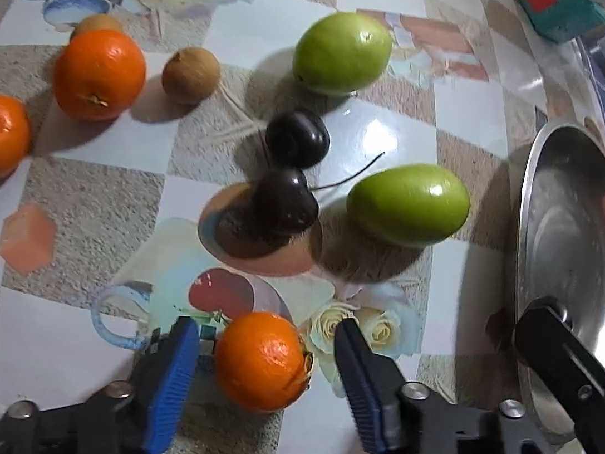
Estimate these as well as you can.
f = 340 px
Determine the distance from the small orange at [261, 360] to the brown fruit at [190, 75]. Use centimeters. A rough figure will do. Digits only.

11

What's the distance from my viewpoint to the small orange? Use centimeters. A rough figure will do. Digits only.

11

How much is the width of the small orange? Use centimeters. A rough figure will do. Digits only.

3

